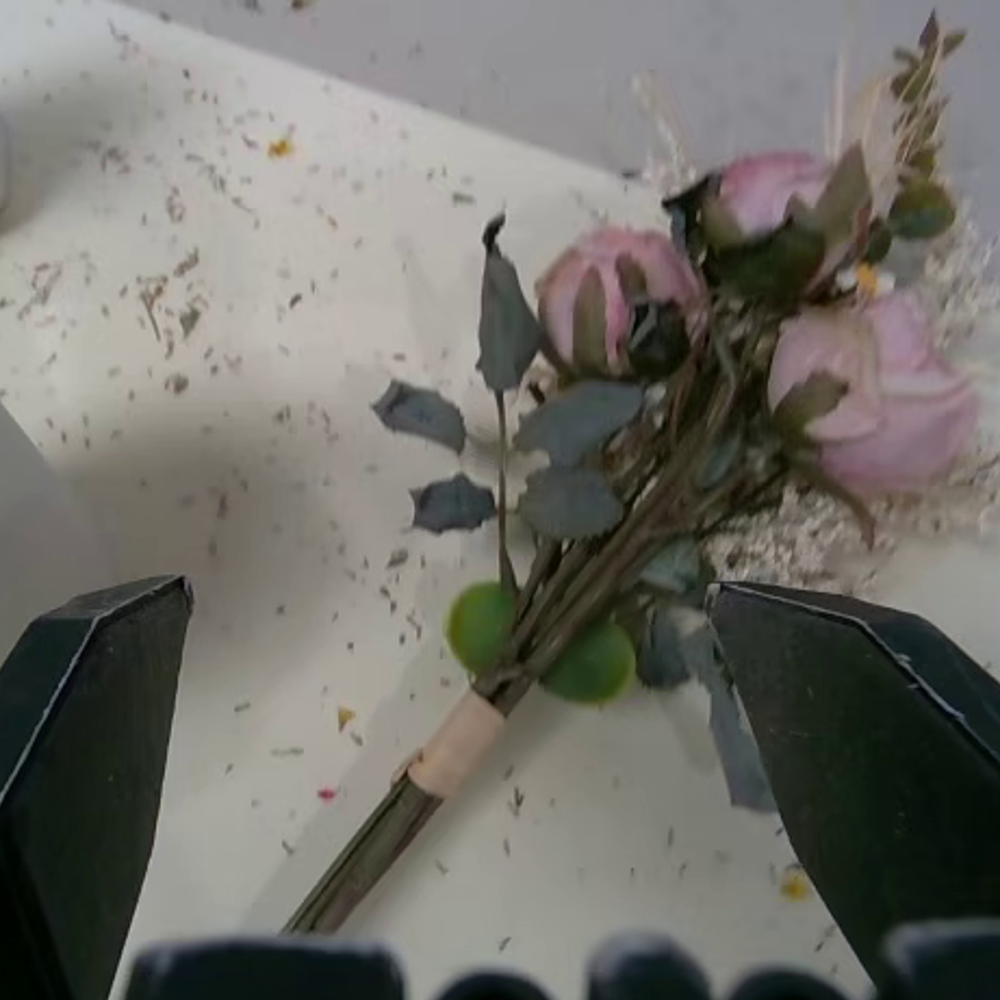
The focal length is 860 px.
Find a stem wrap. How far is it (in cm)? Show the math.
Location: (456, 745)
Edges: (423, 790), (489, 705)
Span in the image = √((489 - 423)² + (790 - 705)²) = 108 px
Physical span ≈ 2.6 cm
Distance = focal length · physical span / span in the image = 860 · 2.6 / 108 = 20.7 cm
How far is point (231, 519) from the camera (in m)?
0.25
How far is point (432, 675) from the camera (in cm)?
23.3
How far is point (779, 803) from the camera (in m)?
0.09
